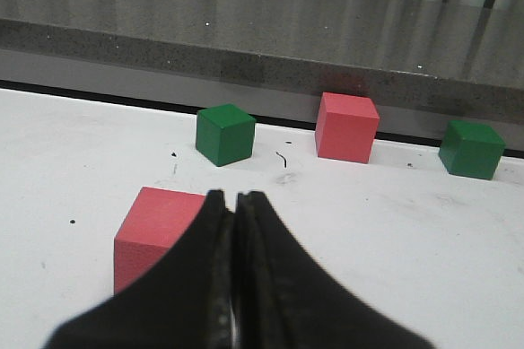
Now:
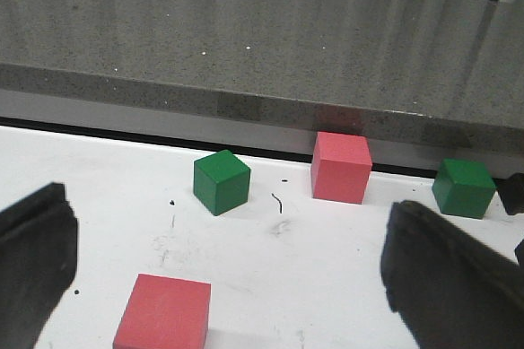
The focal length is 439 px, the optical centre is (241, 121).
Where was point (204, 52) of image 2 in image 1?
[207, 23]
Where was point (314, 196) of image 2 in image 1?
[319, 155]
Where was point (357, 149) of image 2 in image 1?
[363, 106]
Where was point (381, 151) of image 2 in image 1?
[386, 119]
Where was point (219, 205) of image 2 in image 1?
[222, 155]
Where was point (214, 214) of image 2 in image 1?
[217, 165]
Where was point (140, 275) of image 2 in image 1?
[144, 188]
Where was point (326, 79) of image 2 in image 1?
[330, 47]
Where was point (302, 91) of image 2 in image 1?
[307, 54]
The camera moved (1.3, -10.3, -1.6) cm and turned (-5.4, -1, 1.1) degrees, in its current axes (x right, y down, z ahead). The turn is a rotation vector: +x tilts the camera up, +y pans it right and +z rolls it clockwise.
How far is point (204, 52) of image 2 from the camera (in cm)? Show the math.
Match in image 1: (207, 23)
Lens distortion: small
Corrected for the turn = (207, 23) rotated by (5.4, 1, -1.1) degrees = (212, -21)
Disparity in y = -21 - 52 = -73 px
Pixels from centre = -21 - 121 = -142 px
Depth = (focal length · move down - pixels from centre · move ahead) / disparity = (439 · (-10.3) - (-142) · (-1.6)) / (-73) = (-4521.7 - 227.2) / (-73) = -4748.9 / (-73) = 65.1 cm
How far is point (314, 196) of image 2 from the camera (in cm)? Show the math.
Match in image 1: (319, 155)
Lens distortion: small
Corrected for the turn = (319, 155) rotated by (5.4, 1, -1.1) degrees = (327, 112)
Disparity in y = 112 - 196 = -84 px
Pixels from centre = 112 - 121 = -9 px
Depth = (focal length · move down - pixels from centre · move ahead) / disparity = (439 · (-10.3) - (-9) · (-1.6)) / (-84) = (-4521.7 - 14.4) / (-84) = -4536.1 / (-84) = 54.0 cm
